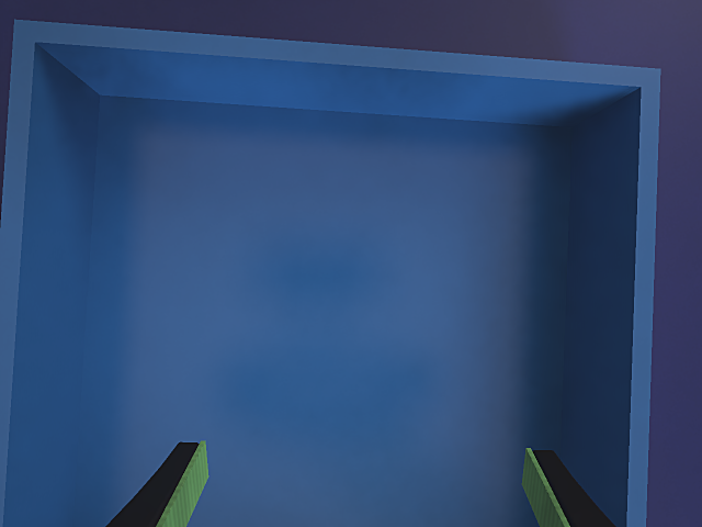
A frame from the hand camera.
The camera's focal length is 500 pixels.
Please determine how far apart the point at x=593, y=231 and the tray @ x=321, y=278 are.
67 mm

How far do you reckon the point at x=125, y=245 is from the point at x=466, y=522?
111 mm

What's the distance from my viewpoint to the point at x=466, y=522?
127 mm

